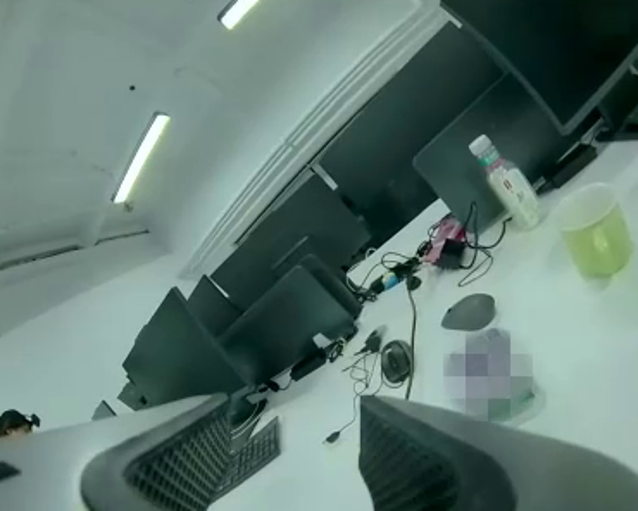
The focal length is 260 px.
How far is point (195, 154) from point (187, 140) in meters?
0.223

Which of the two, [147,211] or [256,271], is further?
[147,211]

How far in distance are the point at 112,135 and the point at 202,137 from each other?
119.7 cm

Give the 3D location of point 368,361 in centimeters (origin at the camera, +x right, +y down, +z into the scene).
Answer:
(10.8, 22.8, 53.6)

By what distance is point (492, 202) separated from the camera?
549mm

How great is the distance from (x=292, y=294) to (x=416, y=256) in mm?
371

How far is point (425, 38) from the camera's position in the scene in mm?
2610

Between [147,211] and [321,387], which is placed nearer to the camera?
[321,387]

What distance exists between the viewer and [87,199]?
2.525 m

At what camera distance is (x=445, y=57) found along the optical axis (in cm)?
58.8

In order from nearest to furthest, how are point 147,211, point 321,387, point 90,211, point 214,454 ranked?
point 214,454 < point 321,387 < point 90,211 < point 147,211

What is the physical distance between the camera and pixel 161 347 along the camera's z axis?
2.105ft

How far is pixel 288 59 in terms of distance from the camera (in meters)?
2.744

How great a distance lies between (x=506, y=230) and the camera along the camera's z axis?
51.6 centimetres

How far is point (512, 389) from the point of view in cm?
23.0

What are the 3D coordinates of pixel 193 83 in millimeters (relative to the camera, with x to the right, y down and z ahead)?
(-1402, -1999, 2524)

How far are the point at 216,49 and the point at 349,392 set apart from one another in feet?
11.080

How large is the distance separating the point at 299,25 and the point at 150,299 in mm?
3940

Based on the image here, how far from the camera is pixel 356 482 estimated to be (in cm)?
28.1

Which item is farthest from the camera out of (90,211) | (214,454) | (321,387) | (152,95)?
(90,211)

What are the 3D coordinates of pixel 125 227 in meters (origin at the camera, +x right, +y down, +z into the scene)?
(-3.021, -0.476, 3.471)

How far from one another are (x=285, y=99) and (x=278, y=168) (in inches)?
33.61

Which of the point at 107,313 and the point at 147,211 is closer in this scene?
the point at 107,313
